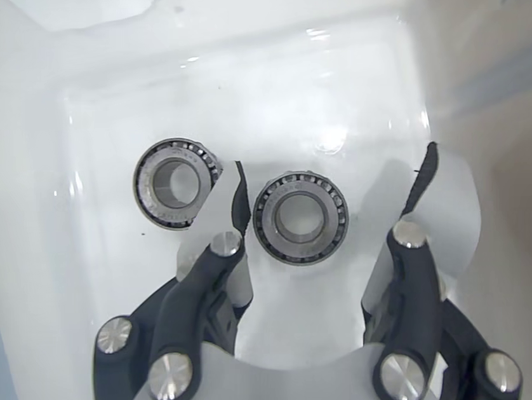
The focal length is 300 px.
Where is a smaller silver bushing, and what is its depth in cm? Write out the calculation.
Position in the image: (176, 174)
Opposite edges: (150, 219), (195, 141)
Span in the image = √((195 - 150)² + (219 - 141)²) = 90 px
Actual span ≈ 3.4 cm
Distance from the camera = focal length · actual span / span in the image = 300 · 3.4 / 90 = 11.3 cm
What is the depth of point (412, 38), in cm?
11.8
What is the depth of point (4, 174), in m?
0.131
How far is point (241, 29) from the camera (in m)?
0.125
